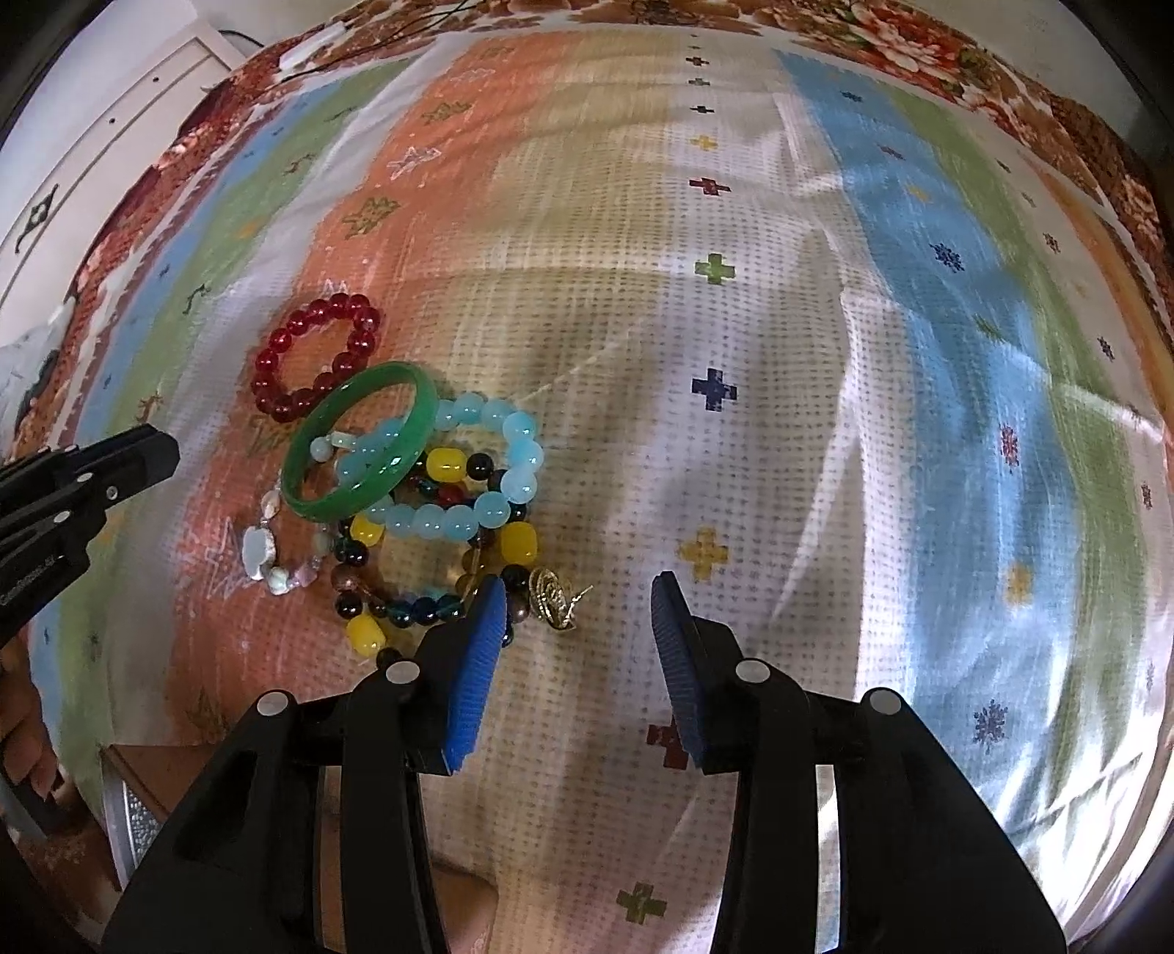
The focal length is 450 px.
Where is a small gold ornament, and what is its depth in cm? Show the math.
Pixel: (552, 607)
Endpoints: (528, 590), (575, 608)
Span in pixels = √((575 - 528)² + (608 - 590)²) = 50 px
Actual span ≈ 1.6 cm
Distance = focal length · actual span / span in pixels = 450 · 1.6 / 50 = 14.4 cm
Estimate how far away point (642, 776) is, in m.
0.114
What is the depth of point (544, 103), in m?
0.234
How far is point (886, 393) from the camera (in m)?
0.139
